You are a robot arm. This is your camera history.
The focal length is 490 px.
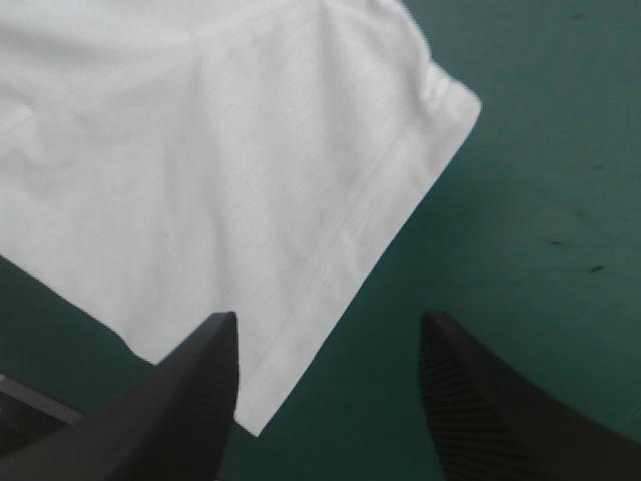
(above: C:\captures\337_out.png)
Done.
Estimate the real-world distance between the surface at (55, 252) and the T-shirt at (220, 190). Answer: 3.5 in
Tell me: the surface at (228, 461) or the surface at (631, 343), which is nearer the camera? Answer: the surface at (631, 343)
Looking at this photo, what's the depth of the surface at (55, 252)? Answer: 9.3 in
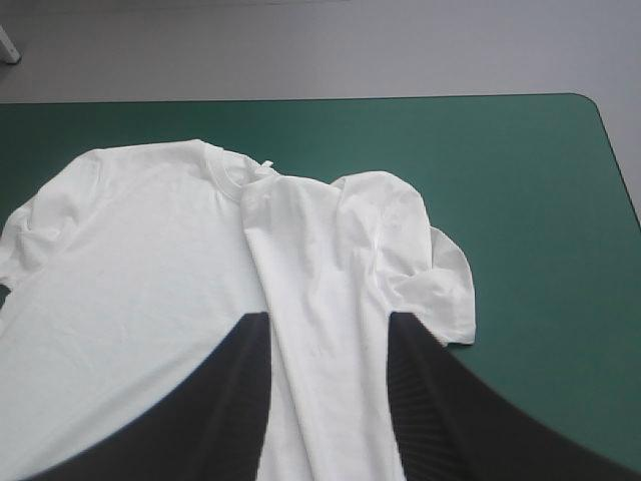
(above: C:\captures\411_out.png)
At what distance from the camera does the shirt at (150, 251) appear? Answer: 23.5 in
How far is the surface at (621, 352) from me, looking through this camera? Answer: 19.6 in
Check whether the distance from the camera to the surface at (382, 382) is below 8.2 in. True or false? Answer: false
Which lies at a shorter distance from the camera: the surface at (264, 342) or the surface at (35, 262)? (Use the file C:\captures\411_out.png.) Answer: the surface at (264, 342)
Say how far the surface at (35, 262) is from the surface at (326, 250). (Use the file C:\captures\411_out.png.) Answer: 13.2 in
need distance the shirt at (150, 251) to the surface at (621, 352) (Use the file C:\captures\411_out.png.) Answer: 20.5 in
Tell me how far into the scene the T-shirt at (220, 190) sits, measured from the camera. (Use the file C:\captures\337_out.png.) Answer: 8.5 in
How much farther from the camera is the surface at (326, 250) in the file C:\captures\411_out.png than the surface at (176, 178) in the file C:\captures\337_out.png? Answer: 14.1 in
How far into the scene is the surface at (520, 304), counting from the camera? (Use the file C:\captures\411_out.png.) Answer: 21.1 in
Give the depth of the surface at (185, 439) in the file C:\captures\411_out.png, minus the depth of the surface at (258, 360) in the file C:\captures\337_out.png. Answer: -6.6 in
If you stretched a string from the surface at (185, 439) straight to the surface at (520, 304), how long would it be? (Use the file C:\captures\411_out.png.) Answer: 20.7 in
